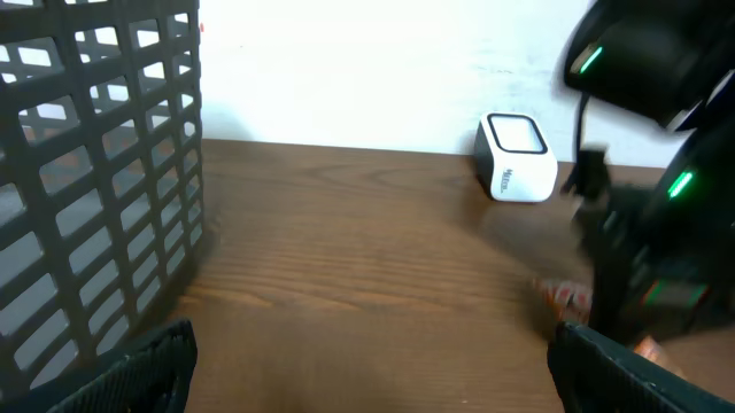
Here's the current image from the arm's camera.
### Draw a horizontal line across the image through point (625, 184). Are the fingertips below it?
yes

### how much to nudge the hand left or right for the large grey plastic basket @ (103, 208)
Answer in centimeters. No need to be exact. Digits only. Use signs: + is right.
-14

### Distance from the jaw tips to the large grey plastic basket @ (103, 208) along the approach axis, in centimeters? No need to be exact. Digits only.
10

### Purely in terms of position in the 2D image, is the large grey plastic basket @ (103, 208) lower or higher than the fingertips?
higher

